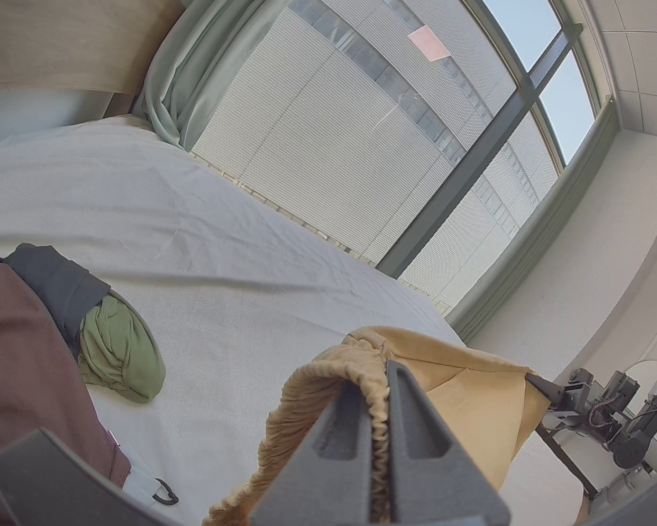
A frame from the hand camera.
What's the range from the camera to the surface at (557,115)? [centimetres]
Around 112.6 cm.
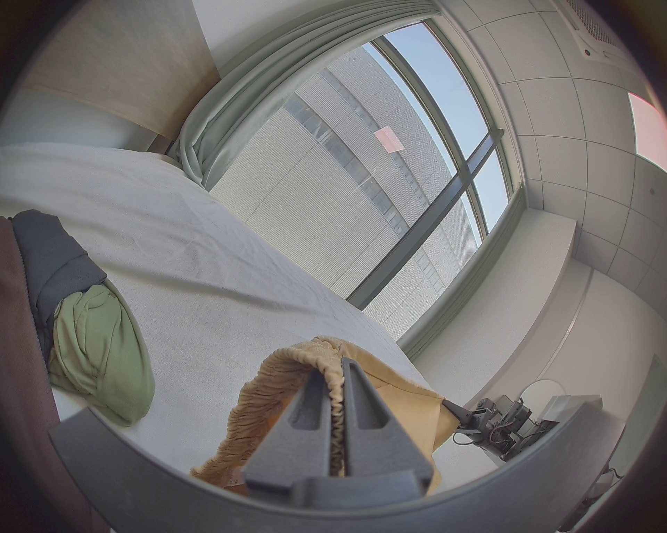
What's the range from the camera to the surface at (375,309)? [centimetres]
Around 149.5 cm.
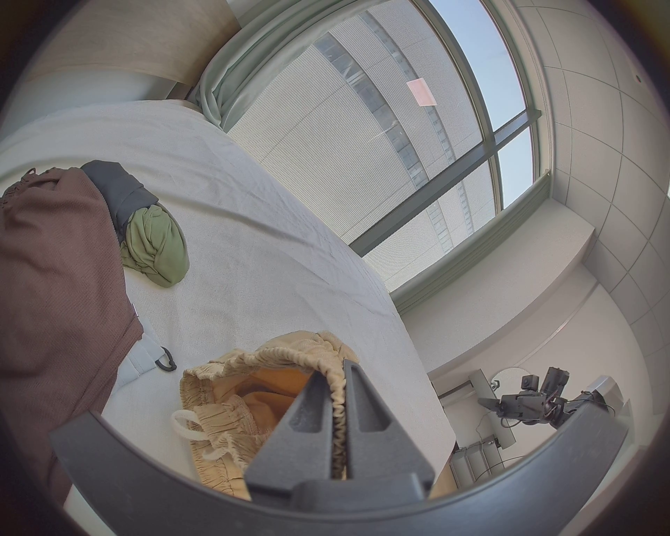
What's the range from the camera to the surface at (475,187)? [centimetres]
Around 133.0 cm.
